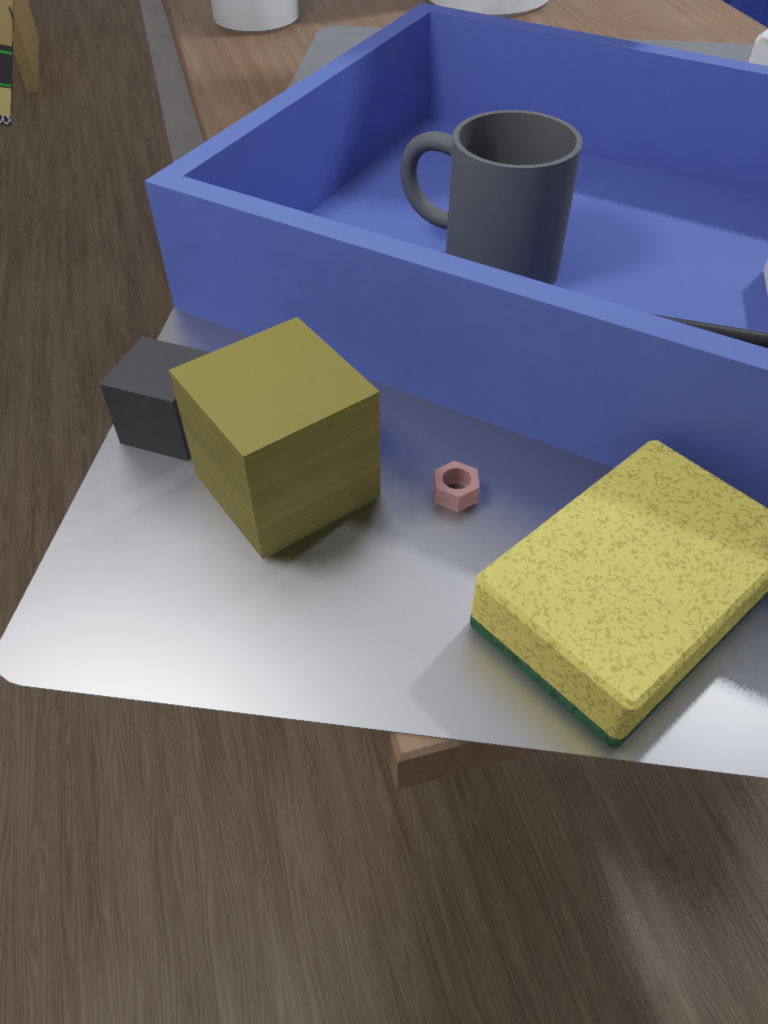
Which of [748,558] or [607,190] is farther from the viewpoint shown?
[607,190]

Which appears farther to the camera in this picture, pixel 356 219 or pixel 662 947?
pixel 662 947

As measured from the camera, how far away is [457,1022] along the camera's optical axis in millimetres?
838

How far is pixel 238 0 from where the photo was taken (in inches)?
28.30

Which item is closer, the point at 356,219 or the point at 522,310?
the point at 522,310

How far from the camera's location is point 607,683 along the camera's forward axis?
0.873 feet

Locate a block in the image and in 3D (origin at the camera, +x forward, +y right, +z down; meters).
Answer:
[281, 433], at (0.302, -0.038, -0.029)

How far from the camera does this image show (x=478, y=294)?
0.347m

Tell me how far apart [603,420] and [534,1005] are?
0.747 meters

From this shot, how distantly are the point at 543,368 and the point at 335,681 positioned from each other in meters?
0.164

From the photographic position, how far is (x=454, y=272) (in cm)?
34.8

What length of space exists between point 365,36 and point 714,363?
0.584 metres

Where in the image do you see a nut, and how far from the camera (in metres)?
[460, 477], 0.364 metres

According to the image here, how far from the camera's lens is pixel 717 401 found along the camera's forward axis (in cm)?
32.3

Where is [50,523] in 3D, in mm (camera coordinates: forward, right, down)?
(1288, -534, 18)

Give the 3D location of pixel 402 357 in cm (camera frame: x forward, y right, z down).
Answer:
(39.5, 0.9, -7.6)

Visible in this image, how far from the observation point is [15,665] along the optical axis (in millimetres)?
307

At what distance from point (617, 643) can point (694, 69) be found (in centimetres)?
41.2

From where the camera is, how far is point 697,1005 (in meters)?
0.848
